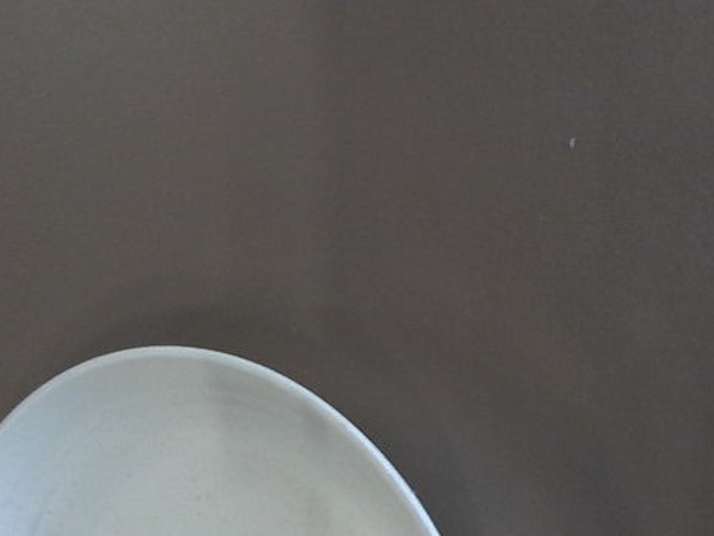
measured depth of the surface at <60, 396> ... 230mm
distance the surface at <416, 483> to the surface at <60, 396> ... 117mm
the surface at <474, 93> distance from lens ... 206mm
point-to-point distance the surface at <489, 17>–the surface at <419, 3> ... 23mm
depth of the surface at <419, 3> ... 215mm
depth at the surface at <416, 483> ... 205mm
